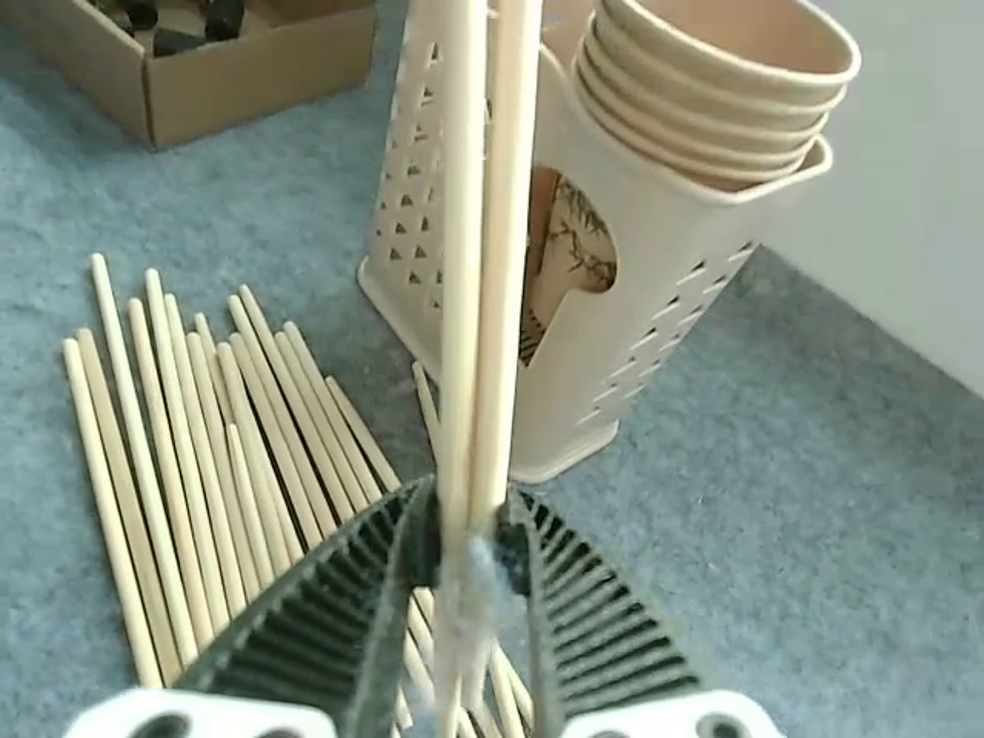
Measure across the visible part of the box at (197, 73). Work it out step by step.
Physical size: about 16.3 cm
Endpoints: (63, 73), (366, 73)
Size in the image = 366 - 63 = 303 px
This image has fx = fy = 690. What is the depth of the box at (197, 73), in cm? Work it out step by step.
Distance from the camera = focal length * physical size / size in the image = 690 * 16.3 / 303 = 37.1 cm
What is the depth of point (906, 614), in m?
0.32
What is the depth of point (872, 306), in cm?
45.4
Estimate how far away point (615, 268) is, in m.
0.21
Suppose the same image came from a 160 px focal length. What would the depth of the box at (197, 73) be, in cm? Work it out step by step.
Distance from the camera = focal length * physical size / size in the image = 160 * 16.3 / 303 = 8.6 cm
